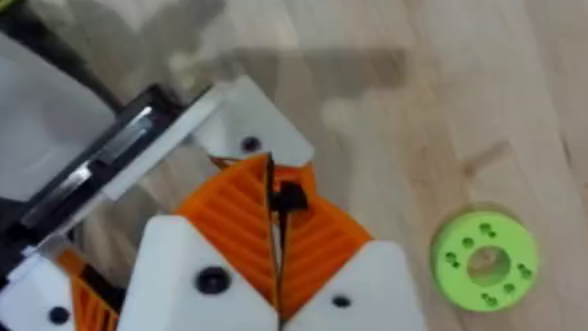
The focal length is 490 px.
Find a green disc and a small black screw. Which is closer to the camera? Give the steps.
Green disc: pixel (484, 246), depth ≈ 41.4 cm
Small black screw: pixel (251, 143), depth ≈ 24.0 cm
Depths: 24.0 < 41.4
Closer to the camera: small black screw
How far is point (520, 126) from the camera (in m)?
0.415
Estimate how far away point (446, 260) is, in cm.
42.0
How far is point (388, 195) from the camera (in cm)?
42.5
